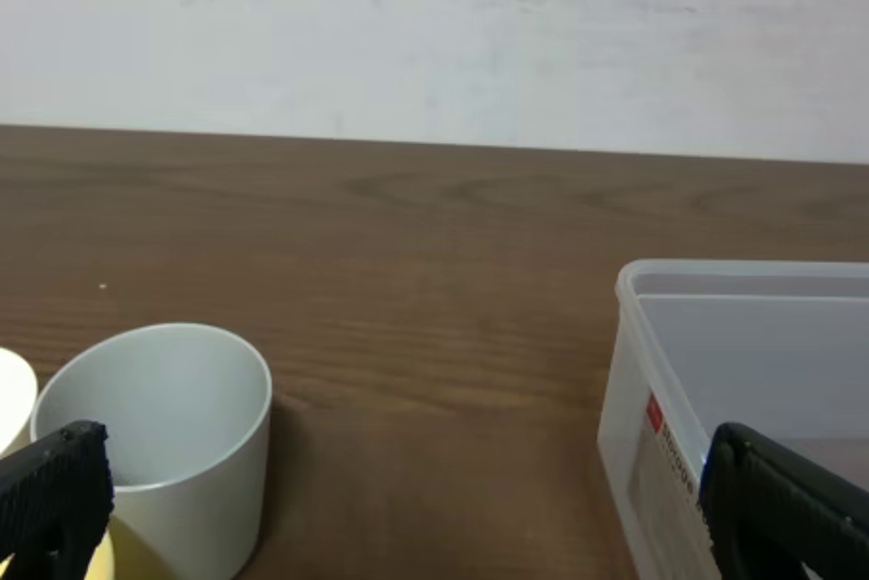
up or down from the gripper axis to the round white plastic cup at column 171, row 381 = down
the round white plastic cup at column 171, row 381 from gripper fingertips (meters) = 0.185
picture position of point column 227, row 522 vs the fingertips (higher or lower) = lower
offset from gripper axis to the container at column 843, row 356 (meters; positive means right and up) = (+0.210, -0.107)
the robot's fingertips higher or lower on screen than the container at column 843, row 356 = lower
